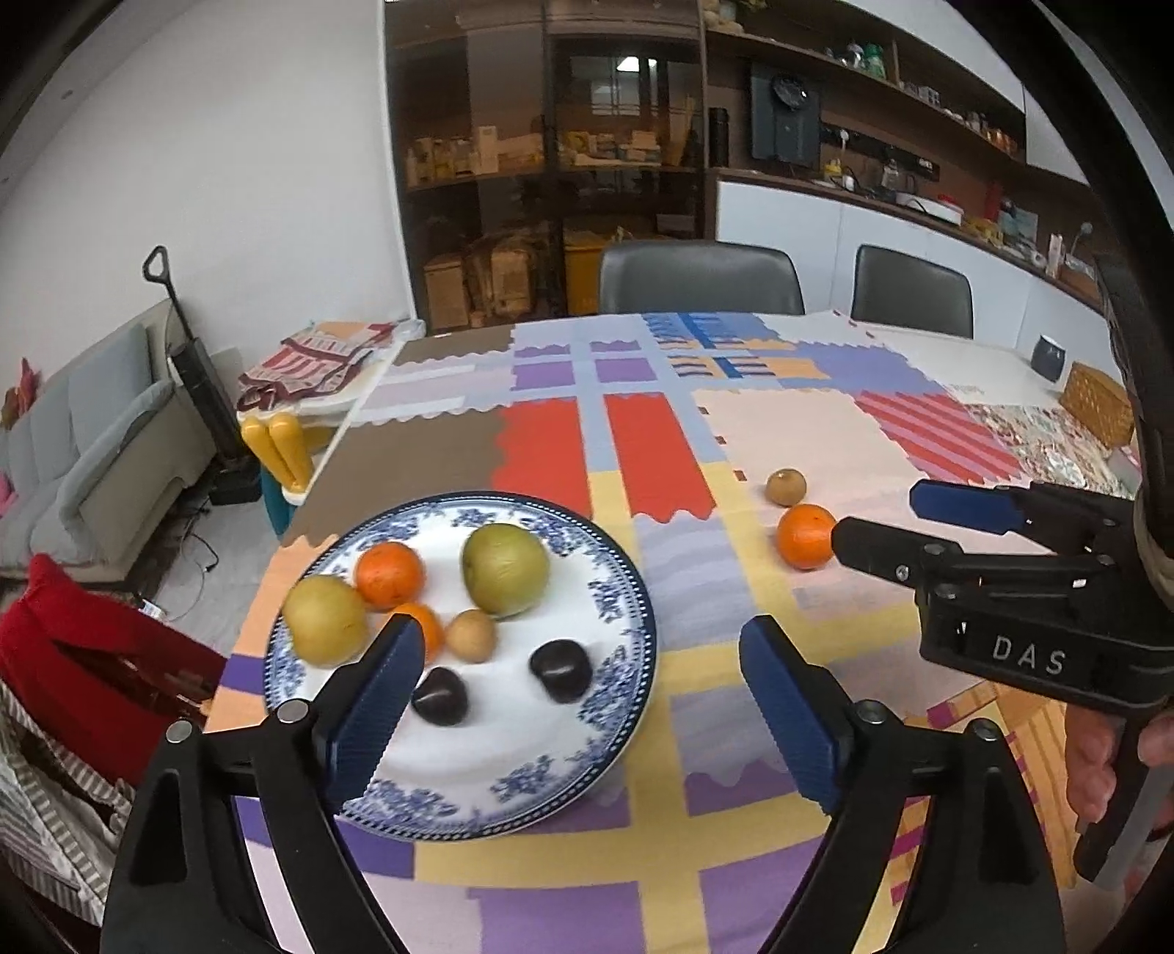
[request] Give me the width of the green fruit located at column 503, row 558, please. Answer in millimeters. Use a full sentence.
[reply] To fit around the green fruit located at column 503, row 558, the fingers should spread 43 mm.
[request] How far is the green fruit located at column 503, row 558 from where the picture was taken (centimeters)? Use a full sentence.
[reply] The camera sees the green fruit located at column 503, row 558 at a depth of 21 cm.
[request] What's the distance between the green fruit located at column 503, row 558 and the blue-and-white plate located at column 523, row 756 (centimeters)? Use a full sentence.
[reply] Measured in 3D, the distance from the green fruit located at column 503, row 558 to the blue-and-white plate located at column 523, row 756 is 9 cm.
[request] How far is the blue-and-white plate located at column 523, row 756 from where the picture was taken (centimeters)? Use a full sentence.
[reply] The range from the camera to the blue-and-white plate located at column 523, row 756 is 17 cm.
